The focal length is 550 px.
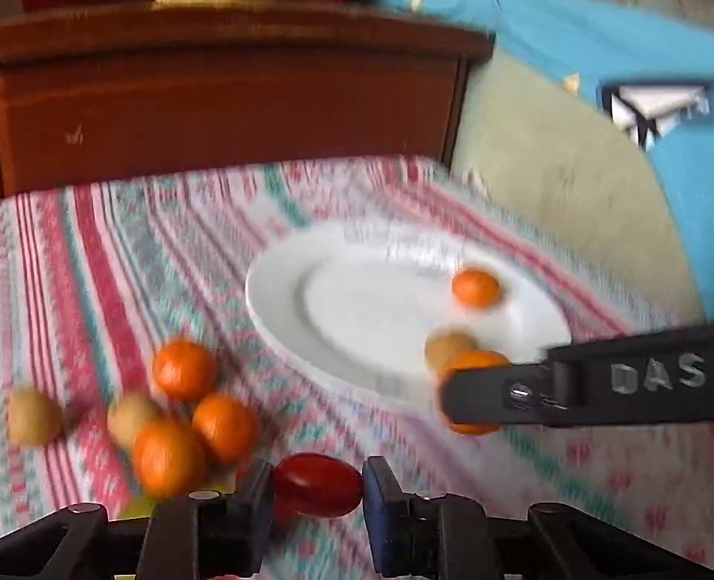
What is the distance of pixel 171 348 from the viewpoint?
25.4 centimetres

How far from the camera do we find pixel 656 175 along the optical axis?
0.393 meters

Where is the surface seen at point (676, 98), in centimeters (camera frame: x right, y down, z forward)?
(25.1, -15.6, 36.4)

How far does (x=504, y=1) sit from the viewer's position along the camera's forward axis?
0.495m

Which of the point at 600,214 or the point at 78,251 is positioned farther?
the point at 600,214

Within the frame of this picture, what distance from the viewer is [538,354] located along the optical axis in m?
0.319

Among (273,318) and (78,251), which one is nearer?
(273,318)

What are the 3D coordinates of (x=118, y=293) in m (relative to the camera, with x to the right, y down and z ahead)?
(-0.148, 0.000, 0.322)

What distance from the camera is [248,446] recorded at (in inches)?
8.84

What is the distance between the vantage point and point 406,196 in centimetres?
51.2

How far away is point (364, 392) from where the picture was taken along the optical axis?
261 millimetres

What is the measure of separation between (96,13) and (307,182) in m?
0.238

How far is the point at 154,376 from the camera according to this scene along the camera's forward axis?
0.251 m

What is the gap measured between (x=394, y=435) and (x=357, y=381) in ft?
0.107

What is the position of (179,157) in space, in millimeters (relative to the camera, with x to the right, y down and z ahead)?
(-145, -112, 431)

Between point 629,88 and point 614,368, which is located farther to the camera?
point 629,88

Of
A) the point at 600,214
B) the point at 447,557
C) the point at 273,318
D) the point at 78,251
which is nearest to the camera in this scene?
the point at 447,557

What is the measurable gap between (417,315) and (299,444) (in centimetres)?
12.9

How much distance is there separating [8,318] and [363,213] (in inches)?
11.57

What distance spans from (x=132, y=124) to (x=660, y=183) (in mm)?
421

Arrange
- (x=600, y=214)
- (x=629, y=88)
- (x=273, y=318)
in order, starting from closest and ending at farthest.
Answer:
(x=273, y=318) < (x=629, y=88) < (x=600, y=214)

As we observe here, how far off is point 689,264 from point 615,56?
0.182 metres

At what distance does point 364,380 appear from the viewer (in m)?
0.272
